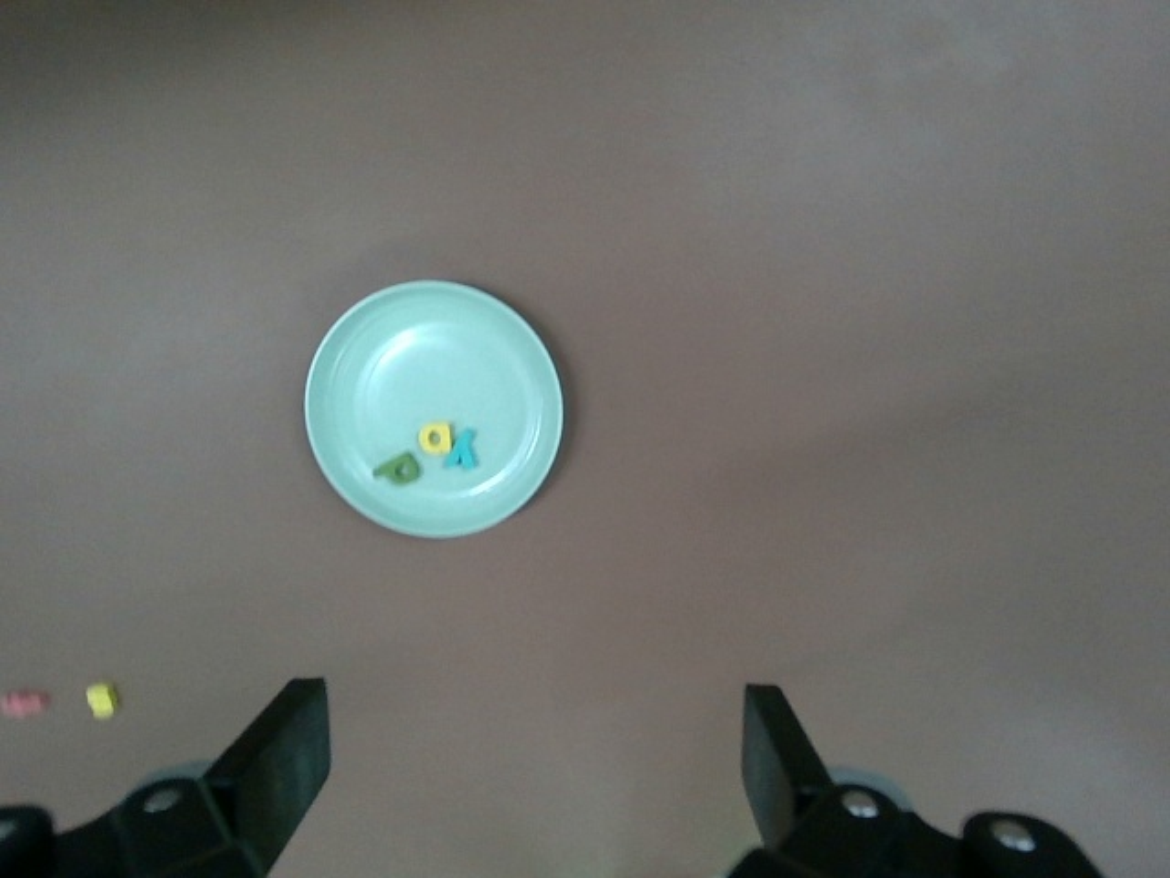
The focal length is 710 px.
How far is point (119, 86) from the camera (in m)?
0.515
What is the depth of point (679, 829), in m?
0.654
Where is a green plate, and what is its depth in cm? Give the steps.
Pixel: (428, 352)
Endpoints: (342, 317), (525, 501)
Size in the image = sqrt((525 - 342)**2 + (501 - 317)**2) = 260 px
True size ~ 19.8 cm
Depth = focal length * true size / size in the image = 710 * 19.8 / 260 = 54.1 cm
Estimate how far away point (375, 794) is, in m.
0.639
